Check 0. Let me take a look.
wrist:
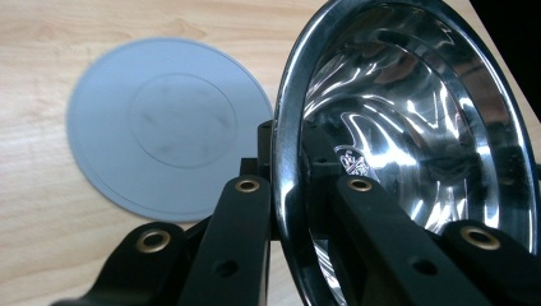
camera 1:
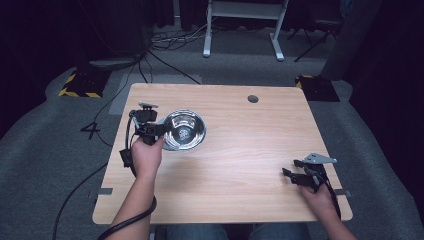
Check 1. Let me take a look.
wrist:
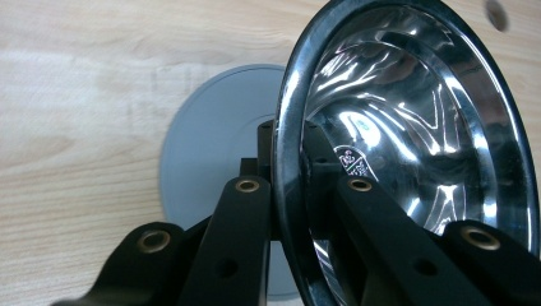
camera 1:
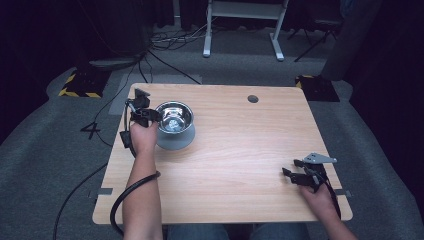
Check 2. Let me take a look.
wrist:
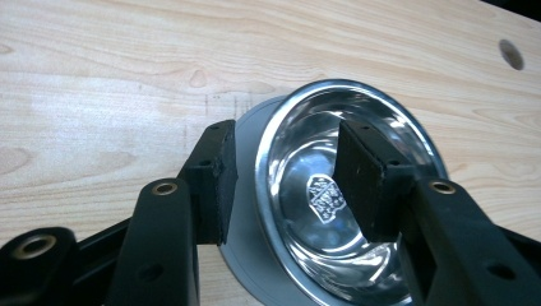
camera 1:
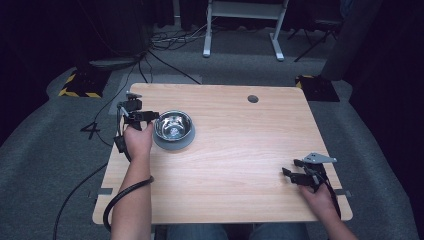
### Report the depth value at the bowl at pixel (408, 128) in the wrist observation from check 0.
approximately 163mm

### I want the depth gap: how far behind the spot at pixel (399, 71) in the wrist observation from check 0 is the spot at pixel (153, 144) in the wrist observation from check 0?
approximately 52mm

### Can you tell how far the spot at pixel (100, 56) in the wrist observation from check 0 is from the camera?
approximately 214mm

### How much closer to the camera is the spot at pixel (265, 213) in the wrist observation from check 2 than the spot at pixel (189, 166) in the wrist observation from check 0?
85mm

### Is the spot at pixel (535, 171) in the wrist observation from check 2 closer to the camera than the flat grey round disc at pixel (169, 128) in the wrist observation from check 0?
no

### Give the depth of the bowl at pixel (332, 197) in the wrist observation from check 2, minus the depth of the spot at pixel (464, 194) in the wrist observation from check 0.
42mm

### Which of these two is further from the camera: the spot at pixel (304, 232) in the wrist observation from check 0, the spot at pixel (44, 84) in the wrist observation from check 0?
the spot at pixel (44, 84) in the wrist observation from check 0

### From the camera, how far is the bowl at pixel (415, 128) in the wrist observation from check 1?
approximately 161mm

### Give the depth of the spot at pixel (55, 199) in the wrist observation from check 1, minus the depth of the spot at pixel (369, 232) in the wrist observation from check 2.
49mm

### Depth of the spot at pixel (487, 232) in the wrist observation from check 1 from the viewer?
approximately 63mm

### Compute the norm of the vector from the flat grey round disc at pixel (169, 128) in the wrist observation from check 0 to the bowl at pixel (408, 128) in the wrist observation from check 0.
approximately 169mm

